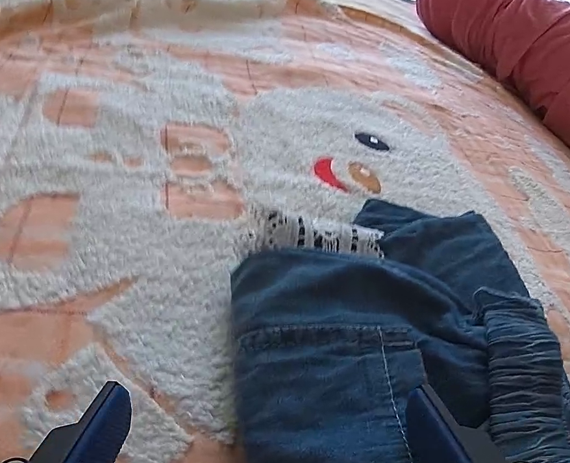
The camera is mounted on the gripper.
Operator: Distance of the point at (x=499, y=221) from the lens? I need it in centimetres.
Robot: Approximately 32.2 cm
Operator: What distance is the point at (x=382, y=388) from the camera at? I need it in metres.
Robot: Approximately 0.125 m
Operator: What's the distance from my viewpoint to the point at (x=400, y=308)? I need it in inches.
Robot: Approximately 6.1 in
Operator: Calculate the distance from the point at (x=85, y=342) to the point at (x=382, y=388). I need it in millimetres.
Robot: Approximately 118 mm
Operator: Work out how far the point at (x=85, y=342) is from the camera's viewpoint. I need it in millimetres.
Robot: Approximately 145 mm
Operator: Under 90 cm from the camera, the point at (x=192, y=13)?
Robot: Yes
